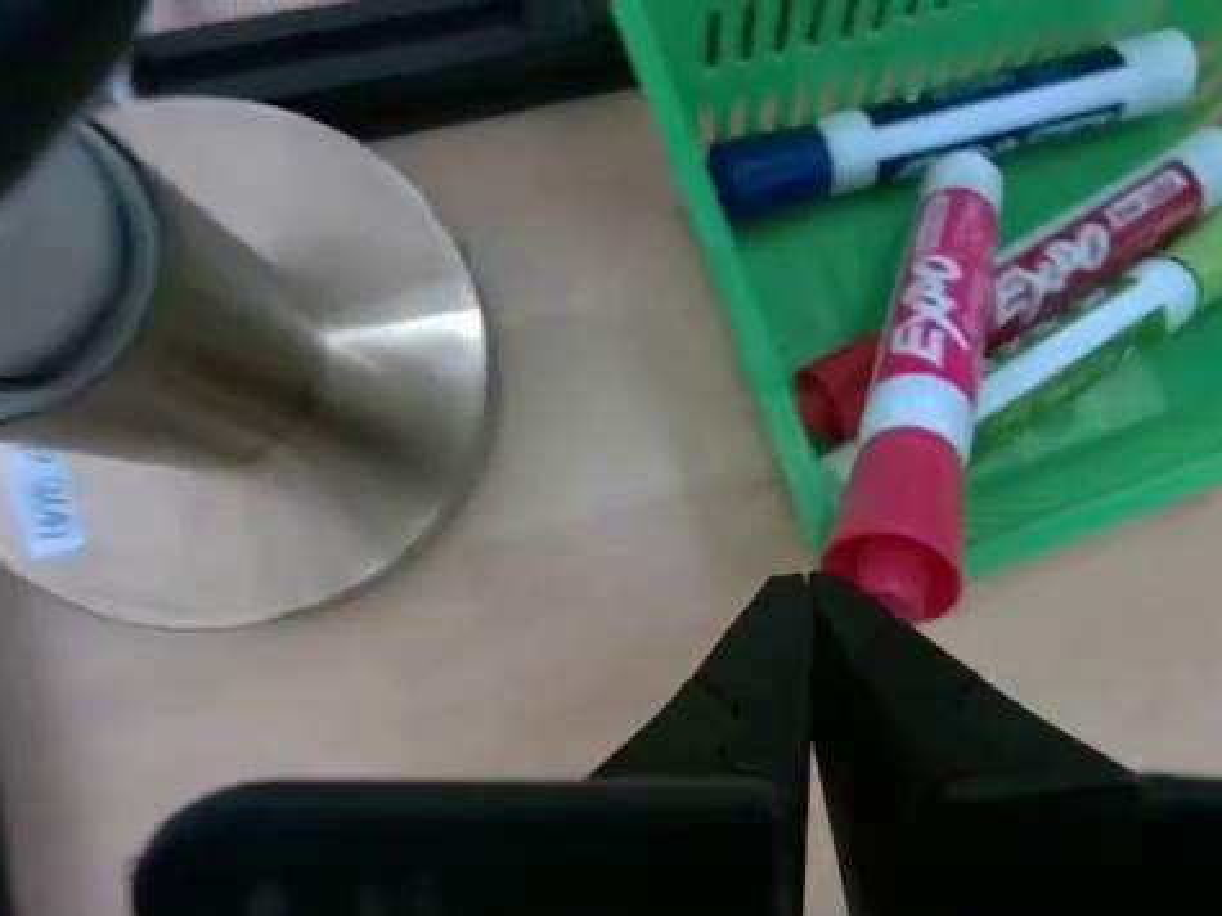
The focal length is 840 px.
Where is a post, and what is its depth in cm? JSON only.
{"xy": [214, 361], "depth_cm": 11.8}
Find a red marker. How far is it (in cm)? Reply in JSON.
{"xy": [919, 387], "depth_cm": 13.5}
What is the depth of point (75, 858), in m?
0.15
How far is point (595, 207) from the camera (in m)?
0.19
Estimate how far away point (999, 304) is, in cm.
17.0
